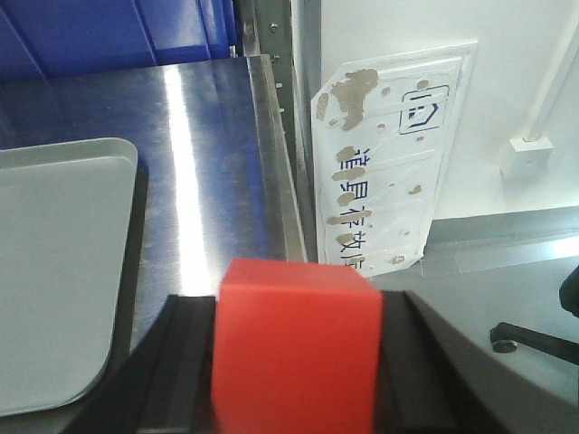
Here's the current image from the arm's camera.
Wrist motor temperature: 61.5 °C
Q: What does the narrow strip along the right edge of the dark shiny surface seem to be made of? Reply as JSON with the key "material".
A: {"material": "metal"}
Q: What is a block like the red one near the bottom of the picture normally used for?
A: A block like that is normally used for stacking or building, often as a toy.
Q: What's the depth of the spot at x=389, y=153 in this frame?
A: Approximately 93.2 cm.
Q: If I'm looking through this camera, how far away is the red block at x=294, y=349?
A: Depth: 8.9 cm.
Q: How far away from the viewer does point x=532, y=209 sit?
A: Roughly 119.0 cm.
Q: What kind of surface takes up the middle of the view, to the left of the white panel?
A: It is a dark, smooth, shiny surface with a bright streak of reflected light.
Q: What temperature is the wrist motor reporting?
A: The wrist motor is reporting 61.5 °C.
